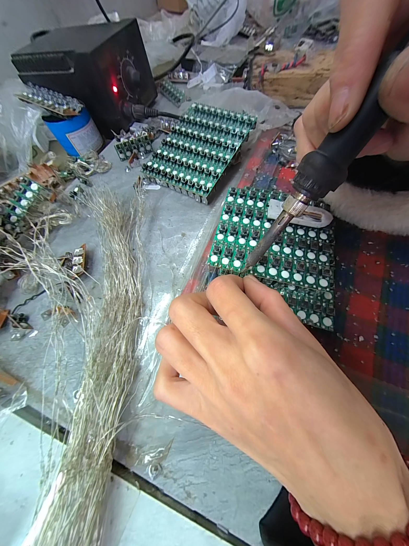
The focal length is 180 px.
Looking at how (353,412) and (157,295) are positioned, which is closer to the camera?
(353,412)

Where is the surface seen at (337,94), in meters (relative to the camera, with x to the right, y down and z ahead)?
(0.056, -0.074, 0.076)

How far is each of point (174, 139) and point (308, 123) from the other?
0.596 ft

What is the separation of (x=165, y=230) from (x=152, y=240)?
0.018 m

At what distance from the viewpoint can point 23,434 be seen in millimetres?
127

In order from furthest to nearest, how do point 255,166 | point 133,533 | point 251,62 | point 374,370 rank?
point 251,62 > point 255,166 > point 374,370 > point 133,533

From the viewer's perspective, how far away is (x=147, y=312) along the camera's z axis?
0.542 ft

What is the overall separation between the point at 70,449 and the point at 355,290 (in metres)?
0.237

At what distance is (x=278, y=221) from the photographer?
114mm

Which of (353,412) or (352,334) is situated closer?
(353,412)

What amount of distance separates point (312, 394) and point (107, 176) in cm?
29.4

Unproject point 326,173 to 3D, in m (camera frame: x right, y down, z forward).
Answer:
(0.059, -0.048, 0.088)

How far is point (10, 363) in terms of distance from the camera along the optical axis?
0.151m

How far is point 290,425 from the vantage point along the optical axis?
0.228ft

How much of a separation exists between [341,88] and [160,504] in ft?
0.779

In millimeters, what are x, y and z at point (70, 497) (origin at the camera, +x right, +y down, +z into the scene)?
(-72, 120, 97)

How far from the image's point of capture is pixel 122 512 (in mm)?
111

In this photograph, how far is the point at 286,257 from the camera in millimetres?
148

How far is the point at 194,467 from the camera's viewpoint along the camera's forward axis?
0.122 meters

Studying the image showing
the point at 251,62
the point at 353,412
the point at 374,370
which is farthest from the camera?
the point at 251,62

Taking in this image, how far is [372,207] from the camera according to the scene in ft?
0.469

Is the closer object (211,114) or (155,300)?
(155,300)

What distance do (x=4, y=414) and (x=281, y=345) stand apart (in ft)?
0.654
